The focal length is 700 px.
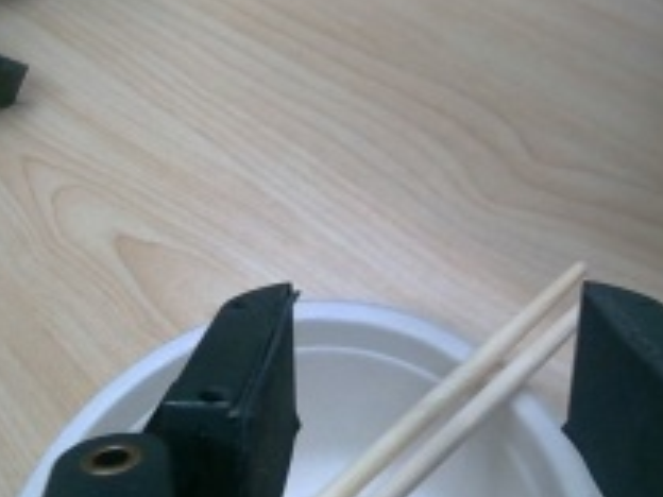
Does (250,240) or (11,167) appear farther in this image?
(11,167)

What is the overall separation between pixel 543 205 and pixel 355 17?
0.139m

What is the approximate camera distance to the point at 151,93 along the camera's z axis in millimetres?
321

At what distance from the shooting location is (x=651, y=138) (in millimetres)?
247

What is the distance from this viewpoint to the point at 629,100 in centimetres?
26.0

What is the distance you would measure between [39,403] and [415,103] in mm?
177

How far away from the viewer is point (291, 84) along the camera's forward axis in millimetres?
304

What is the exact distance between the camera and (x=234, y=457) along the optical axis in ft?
0.231

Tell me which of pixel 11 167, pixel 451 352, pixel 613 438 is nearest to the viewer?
pixel 613 438

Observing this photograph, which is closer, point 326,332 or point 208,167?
point 326,332

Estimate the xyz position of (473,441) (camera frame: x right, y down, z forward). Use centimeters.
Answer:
(3.5, 4.7, 16.5)

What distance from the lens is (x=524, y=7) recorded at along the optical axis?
30.5cm

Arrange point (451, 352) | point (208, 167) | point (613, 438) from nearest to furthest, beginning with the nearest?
point (613, 438), point (451, 352), point (208, 167)

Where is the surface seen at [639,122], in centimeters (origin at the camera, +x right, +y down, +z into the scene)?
(11.4, -4.7, 25.3)

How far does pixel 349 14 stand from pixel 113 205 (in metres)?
0.139

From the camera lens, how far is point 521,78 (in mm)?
279

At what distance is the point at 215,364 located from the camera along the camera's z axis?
0.081 m

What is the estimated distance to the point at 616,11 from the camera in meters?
0.292

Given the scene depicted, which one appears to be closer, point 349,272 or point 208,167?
point 349,272

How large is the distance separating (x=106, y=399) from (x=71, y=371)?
2.72 inches

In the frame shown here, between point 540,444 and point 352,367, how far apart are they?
0.172 ft

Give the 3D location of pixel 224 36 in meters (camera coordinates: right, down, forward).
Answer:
(-0.049, -0.099, 0.336)
